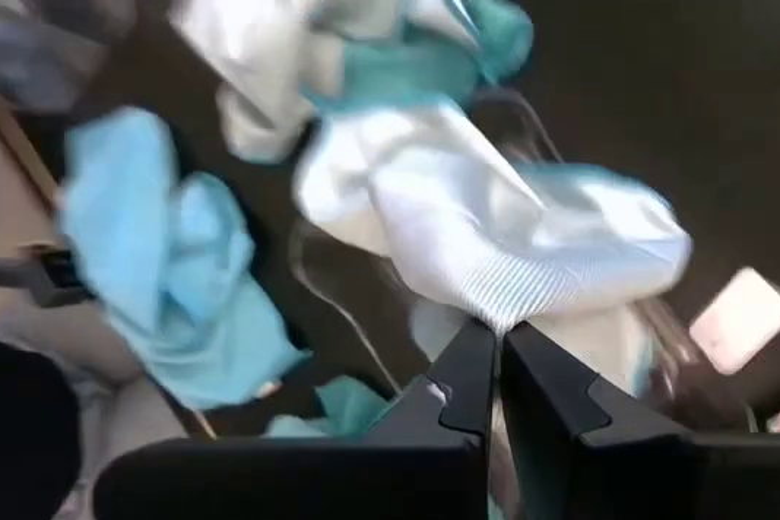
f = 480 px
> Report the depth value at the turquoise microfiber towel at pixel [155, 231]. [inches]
about 15.1 inches
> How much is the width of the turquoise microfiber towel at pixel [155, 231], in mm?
about 135 millimeters
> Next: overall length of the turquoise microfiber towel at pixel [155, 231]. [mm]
about 277 millimeters
